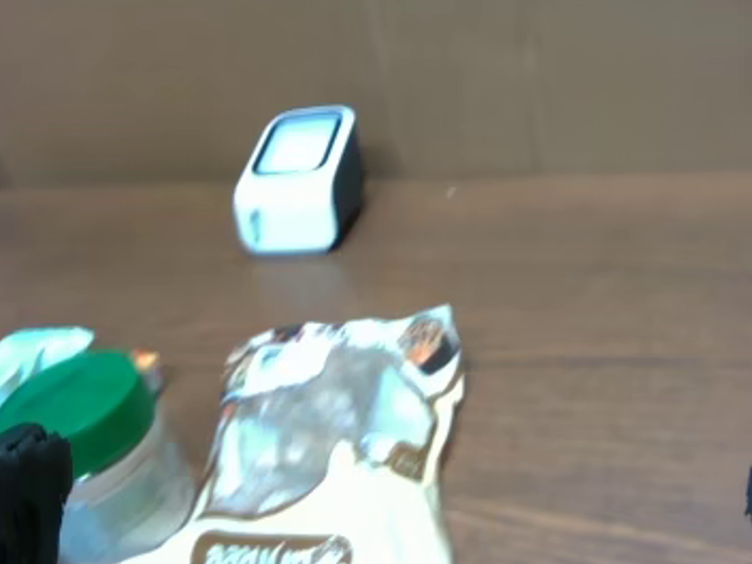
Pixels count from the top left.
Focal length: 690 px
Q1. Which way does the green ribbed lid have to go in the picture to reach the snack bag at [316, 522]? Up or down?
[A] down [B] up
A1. A

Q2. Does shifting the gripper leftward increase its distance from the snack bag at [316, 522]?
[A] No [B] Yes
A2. A

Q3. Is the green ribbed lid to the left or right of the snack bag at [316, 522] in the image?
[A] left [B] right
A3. A

